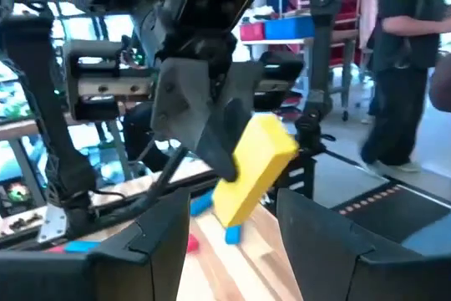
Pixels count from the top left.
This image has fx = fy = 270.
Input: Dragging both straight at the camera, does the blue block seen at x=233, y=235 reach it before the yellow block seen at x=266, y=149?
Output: no
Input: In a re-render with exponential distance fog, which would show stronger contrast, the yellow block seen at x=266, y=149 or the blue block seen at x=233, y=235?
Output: the yellow block
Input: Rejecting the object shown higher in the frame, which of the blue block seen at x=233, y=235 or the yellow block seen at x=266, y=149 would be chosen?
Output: the blue block
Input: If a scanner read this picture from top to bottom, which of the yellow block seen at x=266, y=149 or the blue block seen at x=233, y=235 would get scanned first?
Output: the yellow block
